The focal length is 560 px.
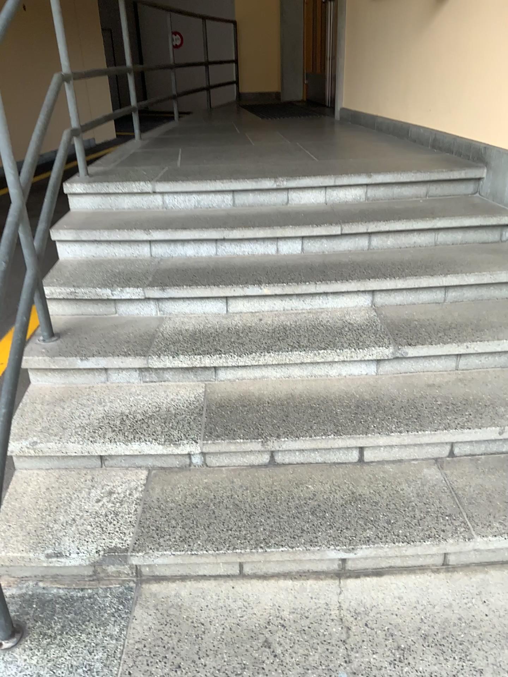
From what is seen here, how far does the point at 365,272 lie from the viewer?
2.40m

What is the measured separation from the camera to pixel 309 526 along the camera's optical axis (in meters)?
1.66

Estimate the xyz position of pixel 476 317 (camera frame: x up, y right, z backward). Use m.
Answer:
(0.05, 0.88, -2.21)

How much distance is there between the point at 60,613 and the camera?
1576 millimetres

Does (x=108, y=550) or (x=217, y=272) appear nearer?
(x=108, y=550)

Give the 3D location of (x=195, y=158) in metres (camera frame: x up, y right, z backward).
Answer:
(1.00, -0.33, -3.24)

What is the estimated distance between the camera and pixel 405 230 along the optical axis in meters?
2.58

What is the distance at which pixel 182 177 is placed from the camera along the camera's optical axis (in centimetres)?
284

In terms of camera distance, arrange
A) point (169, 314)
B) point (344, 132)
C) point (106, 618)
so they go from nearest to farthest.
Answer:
point (106, 618) < point (169, 314) < point (344, 132)

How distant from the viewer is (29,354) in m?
2.11

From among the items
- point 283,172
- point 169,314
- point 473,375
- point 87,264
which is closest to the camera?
point 473,375

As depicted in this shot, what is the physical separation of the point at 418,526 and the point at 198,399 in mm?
838

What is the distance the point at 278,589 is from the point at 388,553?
1.11 ft

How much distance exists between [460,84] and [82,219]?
2.03 m

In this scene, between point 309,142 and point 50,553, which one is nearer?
point 50,553

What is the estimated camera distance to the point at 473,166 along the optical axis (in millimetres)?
2826

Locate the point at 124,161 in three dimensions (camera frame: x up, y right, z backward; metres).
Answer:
(0.97, -0.73, -3.21)

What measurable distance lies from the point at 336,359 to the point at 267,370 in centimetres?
26

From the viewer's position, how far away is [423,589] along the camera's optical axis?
1605 millimetres

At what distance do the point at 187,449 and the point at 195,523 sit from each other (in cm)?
24

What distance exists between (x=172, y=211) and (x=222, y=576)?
65.9 inches

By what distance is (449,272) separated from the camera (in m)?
2.38

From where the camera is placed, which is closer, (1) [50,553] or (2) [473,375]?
(1) [50,553]
